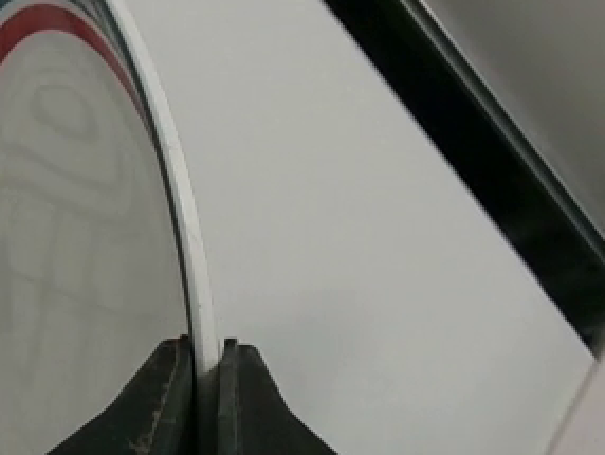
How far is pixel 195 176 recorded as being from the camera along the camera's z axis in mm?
606

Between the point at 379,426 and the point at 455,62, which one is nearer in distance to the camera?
the point at 379,426

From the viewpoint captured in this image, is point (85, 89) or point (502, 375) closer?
point (85, 89)

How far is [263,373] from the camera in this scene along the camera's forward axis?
0.405 ft

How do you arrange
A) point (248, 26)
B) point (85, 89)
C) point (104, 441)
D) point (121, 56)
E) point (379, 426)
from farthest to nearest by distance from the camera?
point (248, 26), point (379, 426), point (85, 89), point (121, 56), point (104, 441)

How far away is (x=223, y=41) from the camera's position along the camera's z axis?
0.67 metres

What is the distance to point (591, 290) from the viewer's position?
945 mm

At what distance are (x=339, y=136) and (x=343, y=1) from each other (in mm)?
320

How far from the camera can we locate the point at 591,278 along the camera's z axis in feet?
3.15

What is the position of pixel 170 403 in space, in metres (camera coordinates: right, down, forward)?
(-0.018, 0.023, 0.108)

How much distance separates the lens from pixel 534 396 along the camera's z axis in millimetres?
738

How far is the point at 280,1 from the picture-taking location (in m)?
0.72

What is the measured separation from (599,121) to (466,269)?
27.5cm

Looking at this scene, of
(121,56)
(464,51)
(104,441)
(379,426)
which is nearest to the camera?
(104,441)

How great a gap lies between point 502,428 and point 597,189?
0.36 metres

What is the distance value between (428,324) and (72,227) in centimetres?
53.4

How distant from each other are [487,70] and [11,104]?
80.1 cm

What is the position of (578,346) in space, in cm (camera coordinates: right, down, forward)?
(25.9, 11.2, 79.6)

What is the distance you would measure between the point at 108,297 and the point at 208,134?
0.46 m

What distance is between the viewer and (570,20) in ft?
2.82

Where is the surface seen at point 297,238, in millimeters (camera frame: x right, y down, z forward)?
(-5, 9, 642)

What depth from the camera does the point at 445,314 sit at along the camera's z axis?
709 mm

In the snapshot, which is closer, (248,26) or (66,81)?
(66,81)
